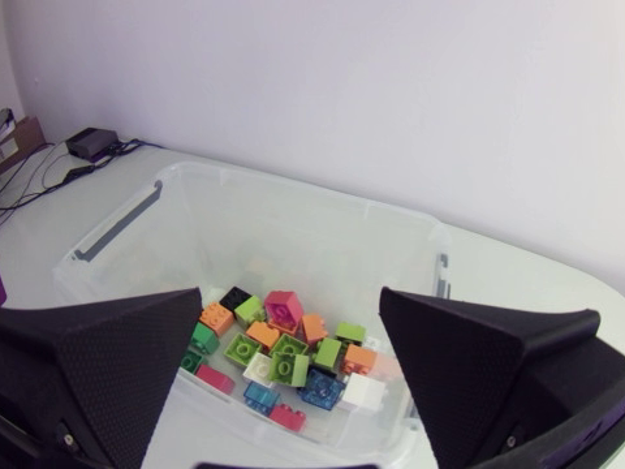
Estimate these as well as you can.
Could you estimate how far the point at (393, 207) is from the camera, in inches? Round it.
approx. 9 inches
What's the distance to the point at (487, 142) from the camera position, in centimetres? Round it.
approx. 38 centimetres
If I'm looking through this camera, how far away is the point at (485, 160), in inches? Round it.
approx. 16 inches
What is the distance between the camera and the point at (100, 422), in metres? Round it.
approx. 0.04 metres
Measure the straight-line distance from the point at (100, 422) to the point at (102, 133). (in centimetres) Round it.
approx. 100 centimetres
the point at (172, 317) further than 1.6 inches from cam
yes
